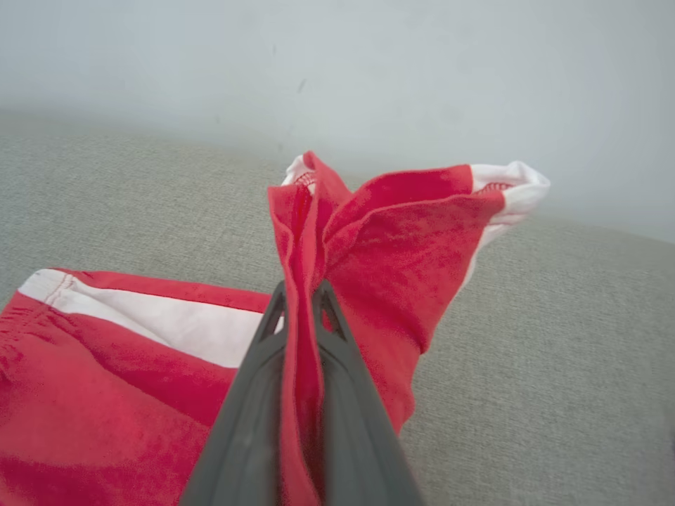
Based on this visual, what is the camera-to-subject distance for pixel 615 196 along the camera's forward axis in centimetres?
44.3

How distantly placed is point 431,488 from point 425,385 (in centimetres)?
5.0

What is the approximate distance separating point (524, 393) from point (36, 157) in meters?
0.419

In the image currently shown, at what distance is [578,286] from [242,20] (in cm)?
41.2

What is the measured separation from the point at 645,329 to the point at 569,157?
0.848 ft

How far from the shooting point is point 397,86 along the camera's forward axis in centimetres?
40.3

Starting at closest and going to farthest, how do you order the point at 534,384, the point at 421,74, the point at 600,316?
1. the point at 534,384
2. the point at 600,316
3. the point at 421,74

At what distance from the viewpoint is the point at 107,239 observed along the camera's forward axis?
0.234m

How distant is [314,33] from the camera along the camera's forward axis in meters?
0.379

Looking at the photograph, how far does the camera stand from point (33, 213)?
0.243 m

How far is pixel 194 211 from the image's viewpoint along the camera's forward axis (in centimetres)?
26.4

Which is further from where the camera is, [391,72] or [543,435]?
[391,72]

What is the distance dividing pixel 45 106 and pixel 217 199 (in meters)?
0.468

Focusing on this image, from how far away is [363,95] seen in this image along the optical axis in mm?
418

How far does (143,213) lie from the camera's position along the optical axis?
0.255 meters

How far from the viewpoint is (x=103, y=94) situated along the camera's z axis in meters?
0.480

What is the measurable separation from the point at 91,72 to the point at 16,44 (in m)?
0.112

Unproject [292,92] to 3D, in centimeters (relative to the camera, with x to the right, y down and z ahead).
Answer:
(-5.6, -19.6, 43.0)

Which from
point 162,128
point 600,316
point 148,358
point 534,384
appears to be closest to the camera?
point 148,358

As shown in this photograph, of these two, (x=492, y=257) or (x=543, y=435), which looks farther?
(x=492, y=257)

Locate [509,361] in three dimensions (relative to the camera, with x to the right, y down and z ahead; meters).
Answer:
(0.101, 0.064, 0.203)

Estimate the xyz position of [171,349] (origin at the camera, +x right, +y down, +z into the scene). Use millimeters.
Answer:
(-84, 49, 164)
